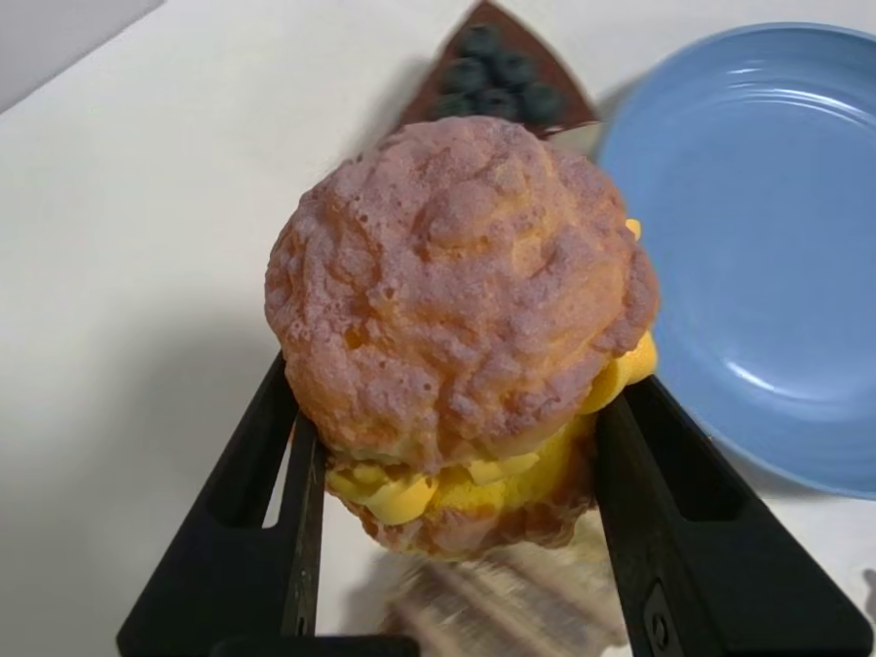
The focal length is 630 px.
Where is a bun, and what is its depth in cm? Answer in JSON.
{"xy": [458, 302], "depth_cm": 9.1}
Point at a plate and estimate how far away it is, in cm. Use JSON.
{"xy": [828, 253], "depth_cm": 26.7}
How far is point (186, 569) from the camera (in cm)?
8.0
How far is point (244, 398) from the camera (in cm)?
24.6
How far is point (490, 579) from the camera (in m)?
0.192
